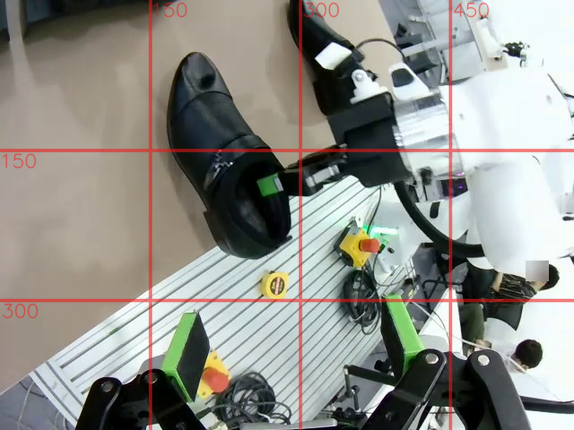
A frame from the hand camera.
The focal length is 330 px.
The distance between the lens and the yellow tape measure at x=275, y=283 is 69.0 cm.
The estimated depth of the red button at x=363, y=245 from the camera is 80.2 cm.
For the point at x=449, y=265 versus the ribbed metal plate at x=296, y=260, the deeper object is the point at x=449, y=265.
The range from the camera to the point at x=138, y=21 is 37.1 cm.
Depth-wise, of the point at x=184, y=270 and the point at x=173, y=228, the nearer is the point at x=173, y=228.
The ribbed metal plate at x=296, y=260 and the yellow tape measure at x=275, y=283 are 9.0 cm apart.
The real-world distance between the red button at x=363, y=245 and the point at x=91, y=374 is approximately 66.8 cm.
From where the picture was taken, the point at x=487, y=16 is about 196.4 cm away.
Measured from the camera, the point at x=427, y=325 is 100.5 cm away.
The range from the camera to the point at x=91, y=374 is 44.5 cm.
